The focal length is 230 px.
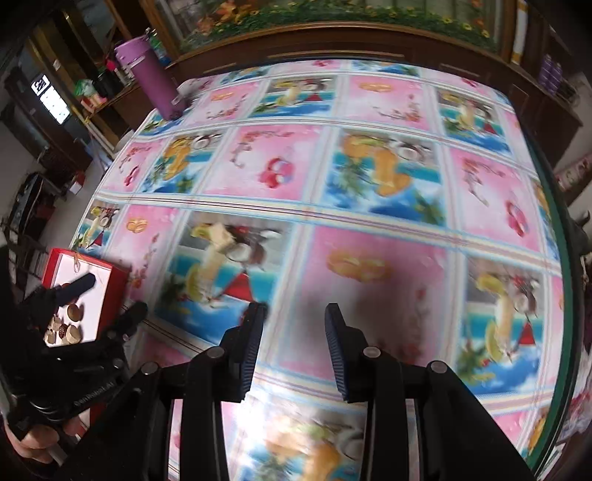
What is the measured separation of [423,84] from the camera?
255 millimetres

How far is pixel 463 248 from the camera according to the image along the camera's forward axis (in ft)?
0.550

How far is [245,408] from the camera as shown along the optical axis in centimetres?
15.1

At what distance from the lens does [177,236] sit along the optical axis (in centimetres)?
23.4

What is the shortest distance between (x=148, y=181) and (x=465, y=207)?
42.6 centimetres

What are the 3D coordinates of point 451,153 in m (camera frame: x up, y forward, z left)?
(0.118, 0.210, -0.193)

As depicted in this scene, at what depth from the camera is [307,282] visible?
18.6 centimetres

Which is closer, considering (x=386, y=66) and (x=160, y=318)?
(x=160, y=318)

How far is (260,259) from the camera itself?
20.2 centimetres

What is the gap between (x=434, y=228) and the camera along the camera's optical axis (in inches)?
7.12

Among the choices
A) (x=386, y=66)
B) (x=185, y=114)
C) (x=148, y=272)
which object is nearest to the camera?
(x=148, y=272)

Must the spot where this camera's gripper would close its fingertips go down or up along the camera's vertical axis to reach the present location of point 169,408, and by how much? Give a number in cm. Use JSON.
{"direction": "down", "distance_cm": 1.6}

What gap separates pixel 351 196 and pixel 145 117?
1.627 meters

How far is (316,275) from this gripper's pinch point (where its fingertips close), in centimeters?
6.2

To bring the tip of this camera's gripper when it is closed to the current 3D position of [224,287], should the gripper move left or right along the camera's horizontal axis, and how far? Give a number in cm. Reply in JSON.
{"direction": "left", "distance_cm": 6.3}

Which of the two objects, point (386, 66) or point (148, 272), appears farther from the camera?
point (386, 66)

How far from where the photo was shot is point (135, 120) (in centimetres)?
112.4

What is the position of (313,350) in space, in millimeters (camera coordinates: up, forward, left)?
(-77, 163, -15)

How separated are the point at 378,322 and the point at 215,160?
0.269m

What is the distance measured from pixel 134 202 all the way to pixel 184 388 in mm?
330

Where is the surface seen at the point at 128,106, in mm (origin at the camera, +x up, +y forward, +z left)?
(966, 997, 1113)

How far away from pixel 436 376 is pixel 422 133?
28.5 centimetres

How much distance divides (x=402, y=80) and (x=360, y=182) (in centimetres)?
24.6

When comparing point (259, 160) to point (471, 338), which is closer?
point (471, 338)

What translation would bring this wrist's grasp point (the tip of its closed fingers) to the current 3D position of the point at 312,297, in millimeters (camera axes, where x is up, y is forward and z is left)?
(-2, 51, -14)

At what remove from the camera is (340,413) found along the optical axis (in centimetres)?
13.9

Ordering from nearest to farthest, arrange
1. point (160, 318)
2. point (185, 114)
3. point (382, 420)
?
point (382, 420)
point (160, 318)
point (185, 114)
